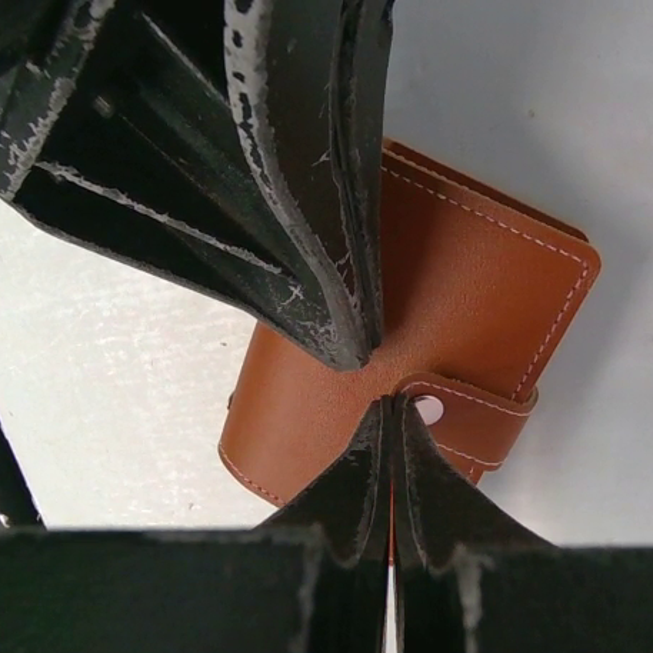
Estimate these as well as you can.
Query: Left/right offset of the card holder at pixel (492, 270) with respect to the end effector? Round it.
Result: Right by 2 centimeters.
Query: What's the approach distance from the fingertips to the card holder at pixel (492, 270)? Round it.
Result: 2 centimeters.
